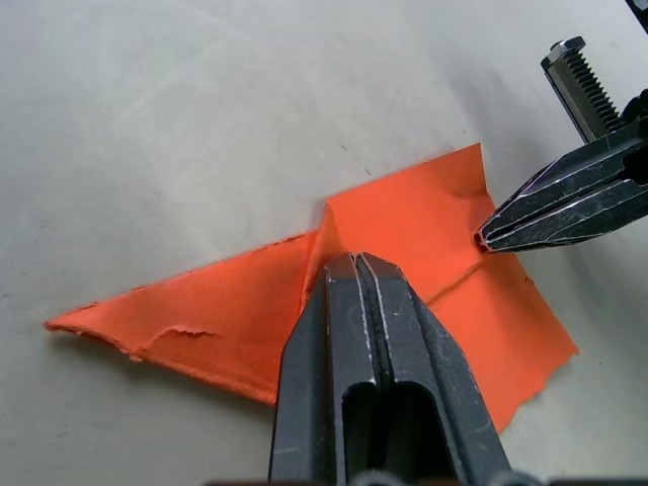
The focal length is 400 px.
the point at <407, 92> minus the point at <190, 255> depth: 69 mm
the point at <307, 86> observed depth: 130 mm
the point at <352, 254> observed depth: 96 mm
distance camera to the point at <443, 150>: 157 mm
